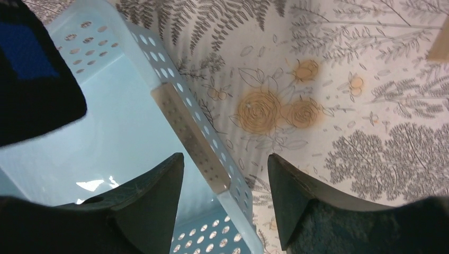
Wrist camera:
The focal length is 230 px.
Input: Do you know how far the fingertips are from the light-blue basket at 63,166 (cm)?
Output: approx 23 centimetres
